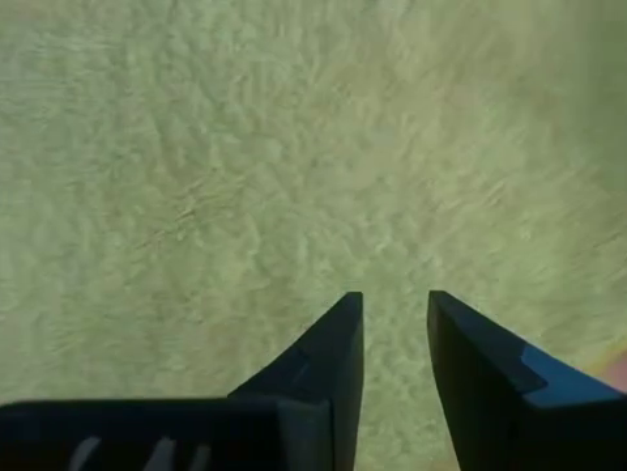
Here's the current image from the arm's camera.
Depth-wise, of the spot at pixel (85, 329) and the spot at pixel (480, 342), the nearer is the spot at pixel (480, 342).
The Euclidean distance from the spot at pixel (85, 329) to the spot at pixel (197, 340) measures 34 millimeters.
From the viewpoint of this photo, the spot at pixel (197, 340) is 136 millimeters away.
